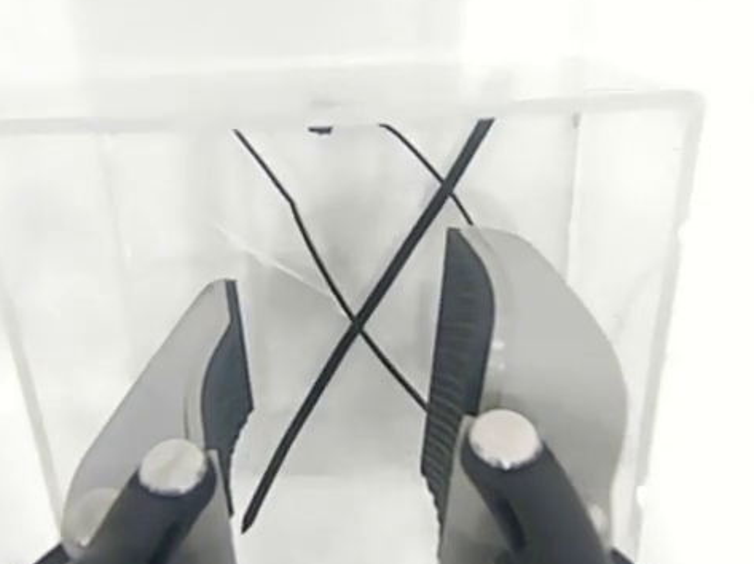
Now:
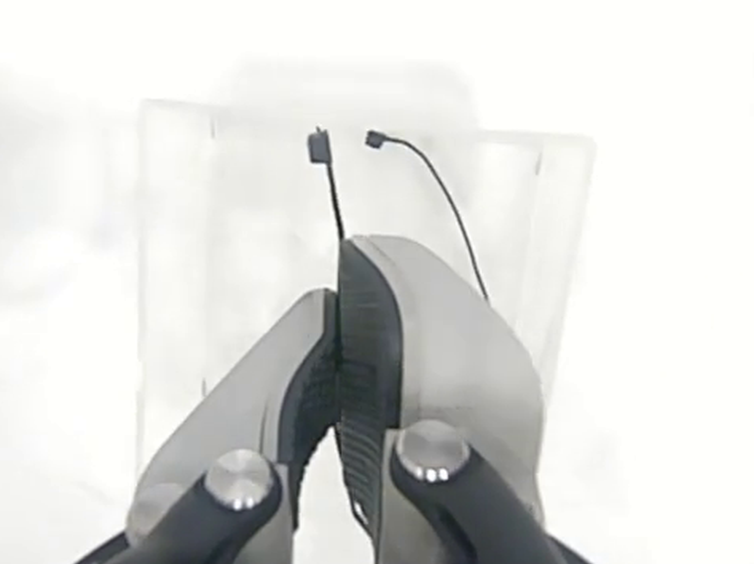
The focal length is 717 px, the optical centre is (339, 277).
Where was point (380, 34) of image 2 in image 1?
[413, 2]
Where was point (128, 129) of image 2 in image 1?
[48, 129]
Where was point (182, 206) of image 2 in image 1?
[130, 234]
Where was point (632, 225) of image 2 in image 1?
[737, 271]
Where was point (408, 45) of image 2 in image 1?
[454, 20]
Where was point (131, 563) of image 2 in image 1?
on the gripper
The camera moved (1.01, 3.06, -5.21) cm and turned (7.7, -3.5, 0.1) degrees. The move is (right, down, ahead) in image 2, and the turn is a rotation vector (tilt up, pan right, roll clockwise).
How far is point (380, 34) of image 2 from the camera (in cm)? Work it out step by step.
Same point in image 1: (413, 2)
Lens distortion: small
Corrected for the turn = (413, 2) rotated by (-7.7, 3.5, -0.1) degrees = (453, 106)
Parallax in x = 453 - 380 = 73 px
Pixels from centre = 453 - 339 = 114 px
Depth = (focal length * move right - pixels from centre * move ahead) / parallax = (717 * 1.01 - 114 * (-5.21)) / 73 = (724.17 - (-593.94)) / 73 = 1318.11 / 73 = 18.1 cm
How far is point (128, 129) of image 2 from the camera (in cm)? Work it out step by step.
Same point in image 1: (48, 129)
Lens distortion: small
Corrected for the turn = (48, 129) rotated by (-7.7, 3.5, -0.1) degrees = (102, 230)
Parallax in y = 230 - 129 = 101 px
Pixels from centre = 230 - 277 = -47 px
Depth = (focal length * move down - pixels from centre * move ahead) / parallax = (717 * 3.06 - (-47) * (-5.21)) / 101 = (2194.02 - 244.87) / 101 = 1949.15 / 101 = 19.3 cm
